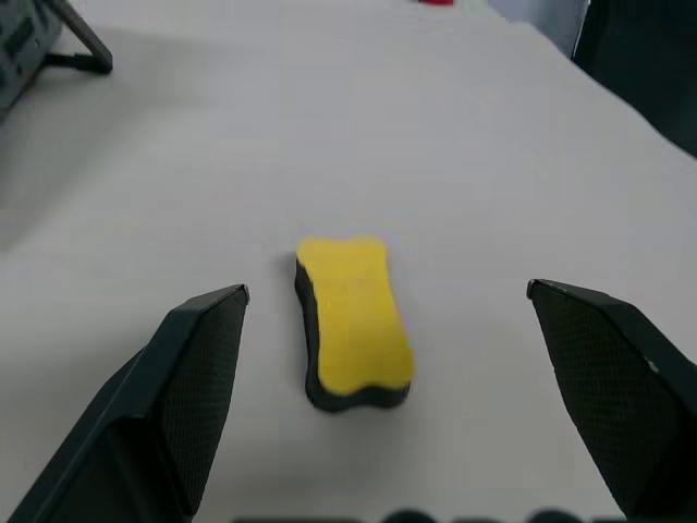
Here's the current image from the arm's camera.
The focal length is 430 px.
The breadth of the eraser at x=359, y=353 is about 3.5 cm.
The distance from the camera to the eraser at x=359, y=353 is 14.6 cm.
